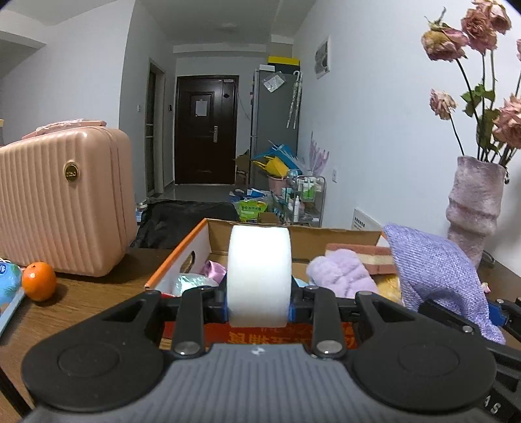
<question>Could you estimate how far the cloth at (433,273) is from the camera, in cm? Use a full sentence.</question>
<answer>In camera coordinates, the cloth at (433,273) has a depth of 13.2 cm.</answer>
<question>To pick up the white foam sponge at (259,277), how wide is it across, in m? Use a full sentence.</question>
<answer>The real-world width of the white foam sponge at (259,277) is close to 0.029 m.</answer>
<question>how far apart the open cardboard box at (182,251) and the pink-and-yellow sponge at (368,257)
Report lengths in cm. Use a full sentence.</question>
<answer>The distance of the open cardboard box at (182,251) from the pink-and-yellow sponge at (368,257) is about 23.6 cm.</answer>
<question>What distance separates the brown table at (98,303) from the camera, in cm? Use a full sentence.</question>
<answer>Seen from the camera, the brown table at (98,303) lies at a depth of 27.2 cm.</answer>
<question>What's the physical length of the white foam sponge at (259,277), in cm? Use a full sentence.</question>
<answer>The estimated length of the white foam sponge at (259,277) is 5.1 cm.</answer>
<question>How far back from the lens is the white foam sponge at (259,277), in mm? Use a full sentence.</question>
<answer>In camera coordinates, the white foam sponge at (259,277) has a depth of 107 mm.</answer>
